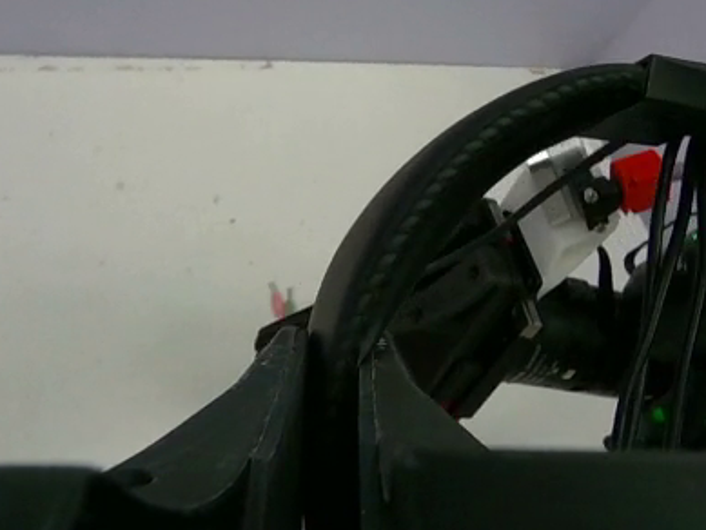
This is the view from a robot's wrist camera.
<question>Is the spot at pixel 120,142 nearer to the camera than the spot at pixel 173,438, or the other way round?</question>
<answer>the spot at pixel 173,438</answer>
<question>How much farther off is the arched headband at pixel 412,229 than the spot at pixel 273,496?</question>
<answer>3.9 cm</answer>
